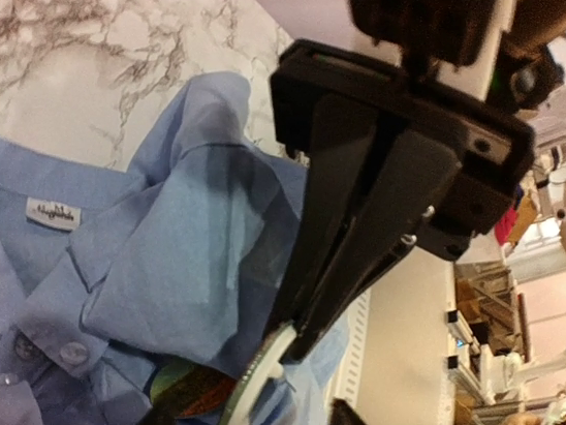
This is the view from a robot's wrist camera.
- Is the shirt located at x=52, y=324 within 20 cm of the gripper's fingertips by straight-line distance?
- Yes
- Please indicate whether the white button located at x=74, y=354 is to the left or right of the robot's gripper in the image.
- Left
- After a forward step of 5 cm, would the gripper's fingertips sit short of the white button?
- No
